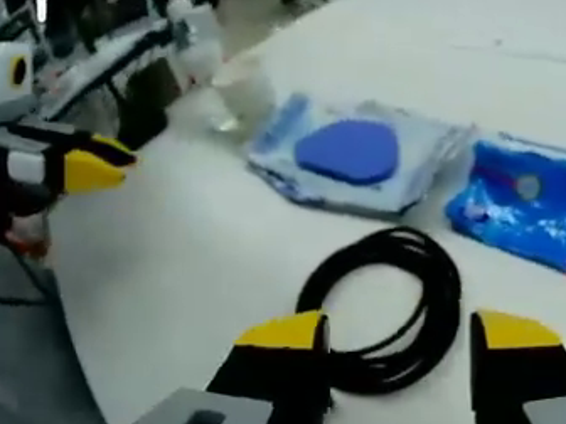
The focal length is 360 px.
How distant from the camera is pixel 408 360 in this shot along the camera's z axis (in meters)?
0.170

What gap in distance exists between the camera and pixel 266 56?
633mm

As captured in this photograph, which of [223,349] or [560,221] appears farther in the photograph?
[223,349]

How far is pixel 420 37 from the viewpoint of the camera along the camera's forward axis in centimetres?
45.3

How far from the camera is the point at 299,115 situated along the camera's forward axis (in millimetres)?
374

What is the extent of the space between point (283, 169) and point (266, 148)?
4.2 cm

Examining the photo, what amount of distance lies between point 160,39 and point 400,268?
0.534 metres

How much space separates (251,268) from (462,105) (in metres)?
0.250

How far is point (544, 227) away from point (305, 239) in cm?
17.3

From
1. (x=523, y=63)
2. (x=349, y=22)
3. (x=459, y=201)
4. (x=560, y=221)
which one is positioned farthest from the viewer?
(x=349, y=22)

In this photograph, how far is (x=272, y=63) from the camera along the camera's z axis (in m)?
0.594

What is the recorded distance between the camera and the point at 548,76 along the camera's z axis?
27.9 centimetres

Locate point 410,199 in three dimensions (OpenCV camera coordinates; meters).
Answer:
(0.085, -0.008, 0.230)

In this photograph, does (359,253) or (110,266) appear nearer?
(359,253)

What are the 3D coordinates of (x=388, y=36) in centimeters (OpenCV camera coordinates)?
(15.7, -27.9, 49.9)

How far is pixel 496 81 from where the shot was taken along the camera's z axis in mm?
309

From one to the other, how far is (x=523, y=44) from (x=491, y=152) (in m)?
0.271

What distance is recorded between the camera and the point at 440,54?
1.293 ft

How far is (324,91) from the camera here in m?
0.435

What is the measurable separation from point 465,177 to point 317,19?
61.9cm

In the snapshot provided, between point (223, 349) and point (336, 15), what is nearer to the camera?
point (223, 349)

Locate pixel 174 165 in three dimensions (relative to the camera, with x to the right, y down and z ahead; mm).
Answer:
(-146, -55, 457)

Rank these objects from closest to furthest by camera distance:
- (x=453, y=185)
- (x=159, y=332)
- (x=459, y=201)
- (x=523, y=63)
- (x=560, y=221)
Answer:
(x=560, y=221) < (x=459, y=201) < (x=453, y=185) < (x=159, y=332) < (x=523, y=63)
